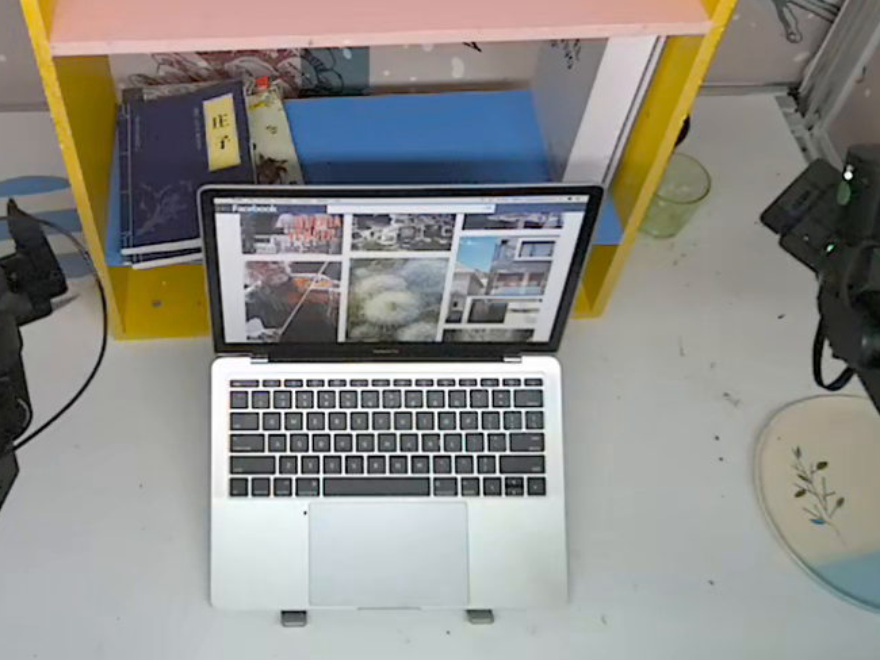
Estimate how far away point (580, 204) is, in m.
0.736
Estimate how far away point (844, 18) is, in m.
1.178
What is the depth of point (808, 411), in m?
0.955
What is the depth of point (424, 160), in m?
0.984
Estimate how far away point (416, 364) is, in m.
0.861
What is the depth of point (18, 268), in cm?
68.9
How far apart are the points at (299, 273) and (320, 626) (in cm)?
31.0
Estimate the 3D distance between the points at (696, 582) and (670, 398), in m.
0.183
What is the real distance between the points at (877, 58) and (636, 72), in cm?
53.0
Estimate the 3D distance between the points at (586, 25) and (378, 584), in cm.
49.6
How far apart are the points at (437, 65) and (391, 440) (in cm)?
55.9
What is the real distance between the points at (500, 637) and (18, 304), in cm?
49.4
